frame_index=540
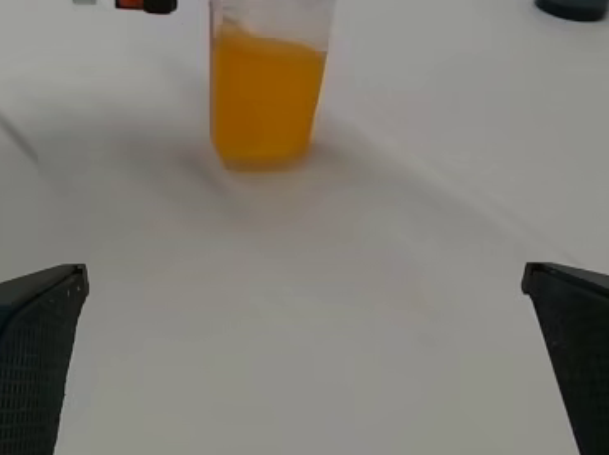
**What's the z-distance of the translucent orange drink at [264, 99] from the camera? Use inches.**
13.5 inches

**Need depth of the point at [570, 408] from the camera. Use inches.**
3.7 inches

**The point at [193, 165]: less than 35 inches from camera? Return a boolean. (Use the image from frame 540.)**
true

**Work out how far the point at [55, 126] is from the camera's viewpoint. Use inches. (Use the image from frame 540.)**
14.7 inches

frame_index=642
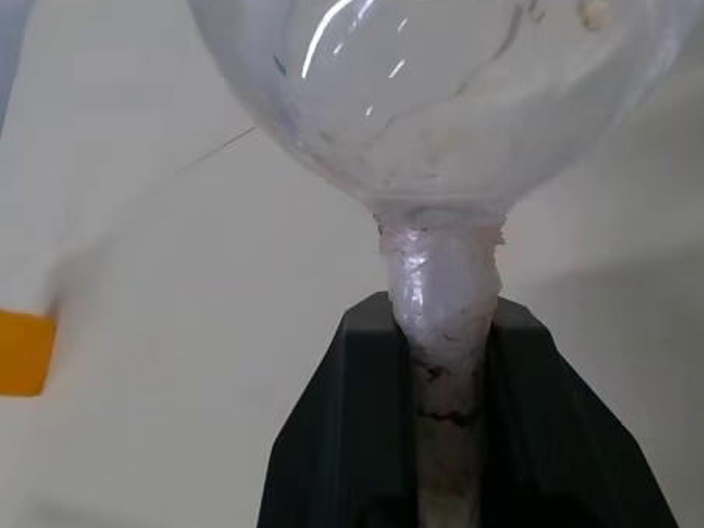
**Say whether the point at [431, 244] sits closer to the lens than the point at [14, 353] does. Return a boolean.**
true

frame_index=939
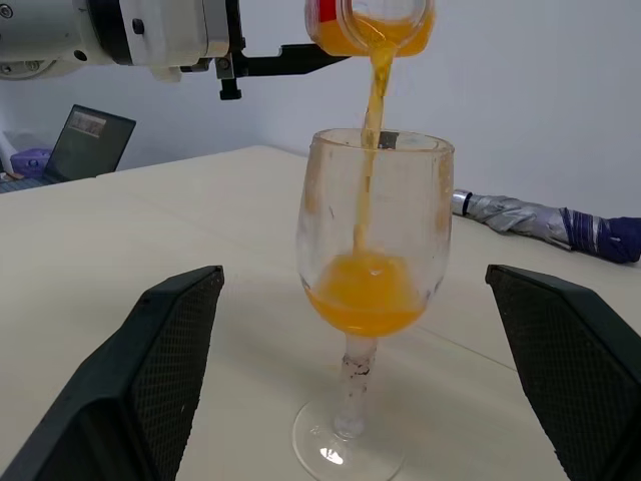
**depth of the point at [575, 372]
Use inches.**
2.7 inches

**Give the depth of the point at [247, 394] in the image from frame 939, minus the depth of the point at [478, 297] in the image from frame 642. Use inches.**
7.5 inches

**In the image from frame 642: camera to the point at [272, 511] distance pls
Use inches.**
2.4 inches

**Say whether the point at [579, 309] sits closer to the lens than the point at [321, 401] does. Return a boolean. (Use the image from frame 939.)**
true

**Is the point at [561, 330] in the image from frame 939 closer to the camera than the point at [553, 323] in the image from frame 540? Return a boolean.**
true

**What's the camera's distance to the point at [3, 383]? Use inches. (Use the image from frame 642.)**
15.6 inches

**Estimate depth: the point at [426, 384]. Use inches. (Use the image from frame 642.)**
2.9 inches

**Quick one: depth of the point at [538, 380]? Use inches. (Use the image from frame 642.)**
2.7 inches

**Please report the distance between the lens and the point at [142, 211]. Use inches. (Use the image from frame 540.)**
12.7 inches

